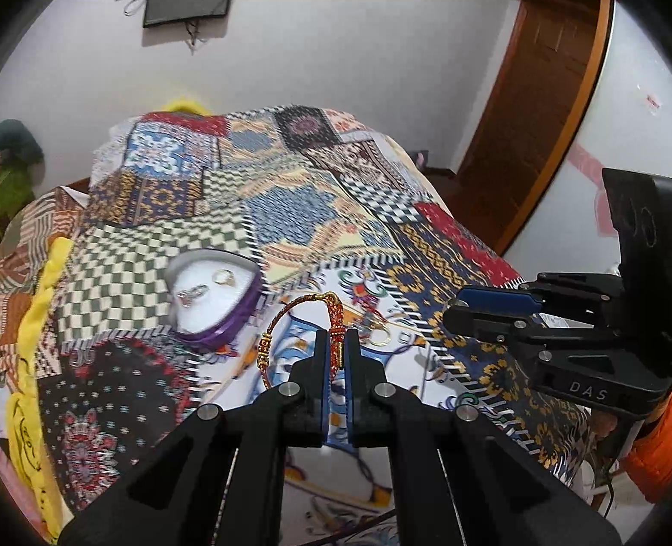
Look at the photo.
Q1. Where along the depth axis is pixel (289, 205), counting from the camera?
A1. The depth is 35.2 cm.

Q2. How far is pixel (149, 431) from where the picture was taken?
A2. About 13.6 cm from the camera.

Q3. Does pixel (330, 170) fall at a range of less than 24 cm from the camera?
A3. no

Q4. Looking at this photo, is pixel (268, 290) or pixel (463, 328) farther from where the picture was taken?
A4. Looks like pixel (268, 290).

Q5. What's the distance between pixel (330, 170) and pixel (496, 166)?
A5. ~169.8 cm

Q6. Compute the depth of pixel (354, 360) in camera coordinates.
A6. The camera is 9.8 cm from pixel (354, 360).

